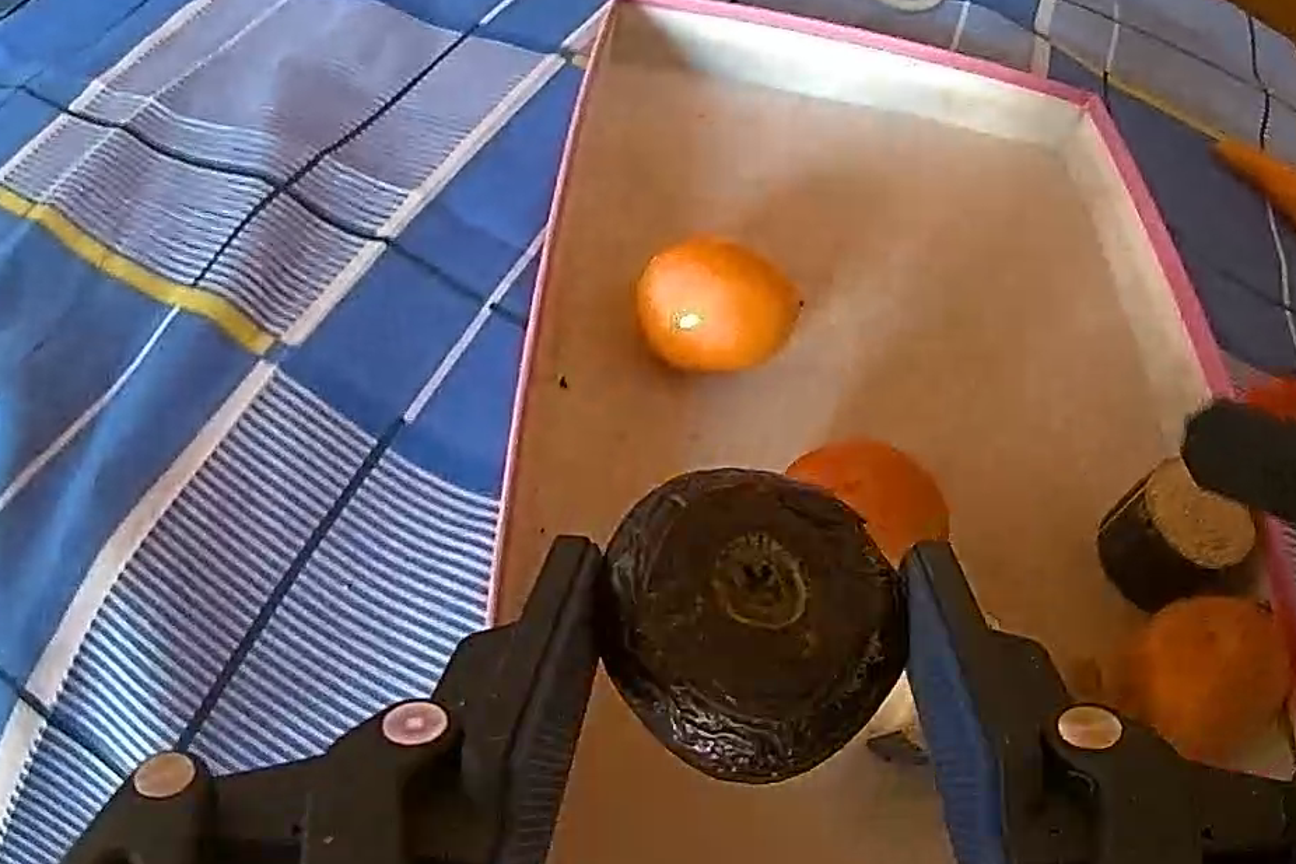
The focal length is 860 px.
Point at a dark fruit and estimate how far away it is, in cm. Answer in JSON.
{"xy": [756, 626], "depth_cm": 10.2}
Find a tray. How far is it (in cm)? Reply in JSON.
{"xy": [553, 255], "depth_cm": 20.0}
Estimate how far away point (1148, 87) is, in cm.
37.9
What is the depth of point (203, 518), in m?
0.163
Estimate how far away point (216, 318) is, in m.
0.197
